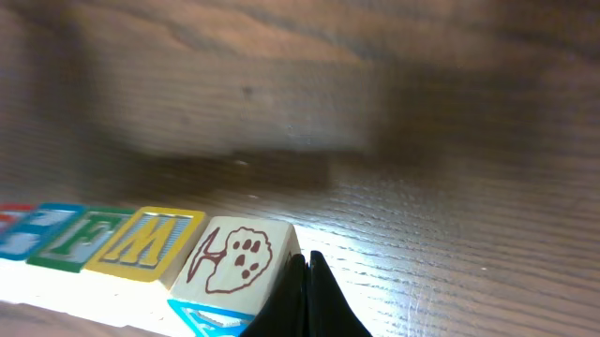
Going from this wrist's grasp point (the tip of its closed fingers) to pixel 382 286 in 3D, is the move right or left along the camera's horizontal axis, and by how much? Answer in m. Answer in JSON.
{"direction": "right", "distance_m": 0.038}

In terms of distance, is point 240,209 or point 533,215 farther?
point 240,209

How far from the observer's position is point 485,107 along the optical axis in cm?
11.8

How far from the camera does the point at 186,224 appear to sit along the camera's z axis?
0.11 m

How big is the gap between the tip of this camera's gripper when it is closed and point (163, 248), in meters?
0.05

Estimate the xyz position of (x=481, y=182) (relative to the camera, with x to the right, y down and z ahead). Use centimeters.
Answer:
(7.4, 0.6, 12.1)

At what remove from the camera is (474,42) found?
11.7cm

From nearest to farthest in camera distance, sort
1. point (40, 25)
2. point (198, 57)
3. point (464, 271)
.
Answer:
point (464, 271), point (198, 57), point (40, 25)

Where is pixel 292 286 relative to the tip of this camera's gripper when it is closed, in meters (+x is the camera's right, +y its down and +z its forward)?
(-0.001, -0.007, -0.024)

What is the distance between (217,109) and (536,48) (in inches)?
5.29

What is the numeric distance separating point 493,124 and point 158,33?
0.16 metres

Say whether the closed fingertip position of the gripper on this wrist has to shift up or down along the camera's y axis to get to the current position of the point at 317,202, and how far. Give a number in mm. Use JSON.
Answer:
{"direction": "up", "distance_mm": 18}

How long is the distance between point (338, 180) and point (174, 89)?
95 millimetres

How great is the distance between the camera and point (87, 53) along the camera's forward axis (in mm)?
168

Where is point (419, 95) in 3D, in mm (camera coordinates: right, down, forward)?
(50, -30, 124)

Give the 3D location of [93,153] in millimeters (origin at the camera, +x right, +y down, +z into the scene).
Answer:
(-117, -8, 174)

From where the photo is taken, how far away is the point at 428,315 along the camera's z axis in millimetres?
132

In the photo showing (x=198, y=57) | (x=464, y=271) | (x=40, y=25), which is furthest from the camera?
(x=40, y=25)

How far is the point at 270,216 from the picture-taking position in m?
0.15

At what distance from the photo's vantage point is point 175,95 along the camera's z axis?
155 millimetres

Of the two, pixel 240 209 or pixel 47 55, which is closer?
pixel 240 209

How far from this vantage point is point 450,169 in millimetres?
124

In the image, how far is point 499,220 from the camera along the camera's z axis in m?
0.12

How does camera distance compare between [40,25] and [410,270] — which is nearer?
[410,270]

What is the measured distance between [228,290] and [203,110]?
0.308ft

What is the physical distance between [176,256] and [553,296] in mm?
143
